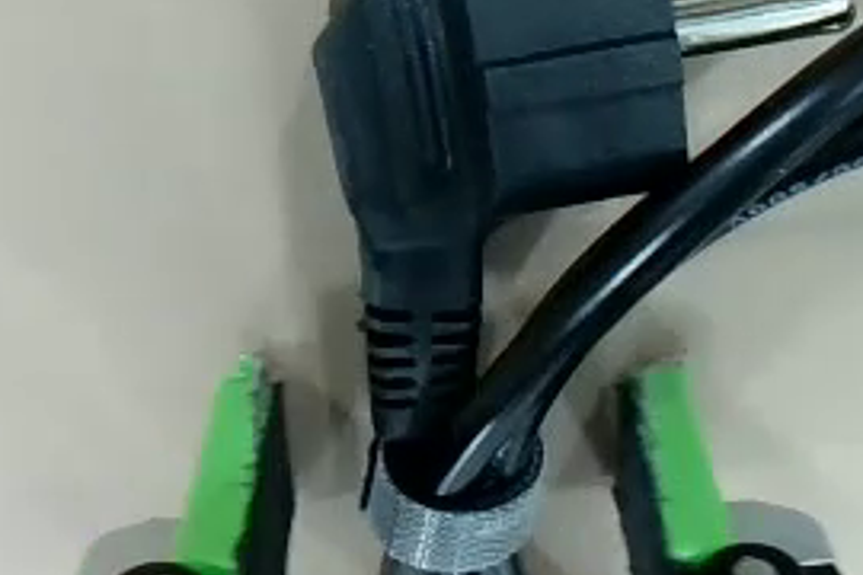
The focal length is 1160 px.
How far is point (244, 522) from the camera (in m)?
0.119
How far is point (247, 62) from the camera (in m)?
0.138
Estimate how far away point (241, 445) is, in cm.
13.1
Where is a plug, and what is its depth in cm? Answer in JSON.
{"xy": [509, 39], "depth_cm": 10.6}
